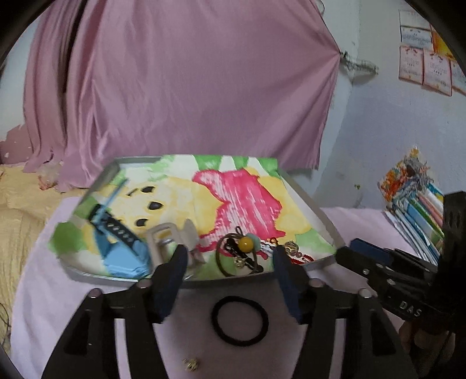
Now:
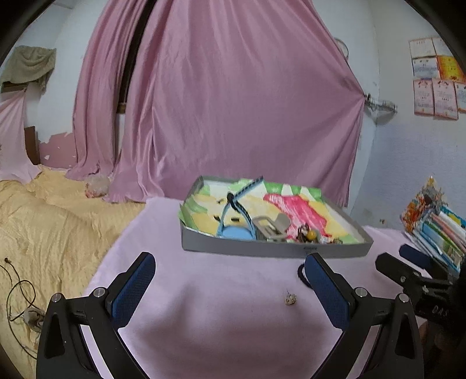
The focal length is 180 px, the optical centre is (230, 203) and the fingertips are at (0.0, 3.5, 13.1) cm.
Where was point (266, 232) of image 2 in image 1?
[159, 255]
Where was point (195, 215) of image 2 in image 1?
[87, 227]
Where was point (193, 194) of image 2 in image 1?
[96, 190]
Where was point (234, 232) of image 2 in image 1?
[119, 258]
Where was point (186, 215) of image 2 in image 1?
[70, 233]
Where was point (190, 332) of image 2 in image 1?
out of view
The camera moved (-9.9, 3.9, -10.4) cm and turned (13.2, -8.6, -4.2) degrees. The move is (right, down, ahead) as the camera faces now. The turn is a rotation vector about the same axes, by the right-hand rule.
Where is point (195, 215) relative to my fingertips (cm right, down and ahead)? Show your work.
Same point in image 1: (87, 227)
Lens distortion: too large to triangulate
Depth by eye ≈ 29.8 cm
Right of the camera ≈ -5.9 cm
Down from the camera ≈ 2.1 cm
From the fingertips = (right, down, depth) − fingertips = (-5.9, 2.1, 29.8) − (0.0, 3.5, 13.1) = (-5.9, -1.4, 16.7) cm
Between the fingers? no
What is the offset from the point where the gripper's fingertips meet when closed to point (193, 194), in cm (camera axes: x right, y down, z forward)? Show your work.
Same point in image 1: (96, 190)
Lens distortion: too large to triangulate
Depth by eye ≈ 35.6 cm
Right of the camera ≈ -7.5 cm
Down from the camera ≈ -1.8 cm
From the fingertips = (right, down, depth) − fingertips = (-7.5, -1.8, 35.6) − (0.0, 3.5, 13.1) = (-7.5, -5.3, 22.5) cm
Between the fingers? no
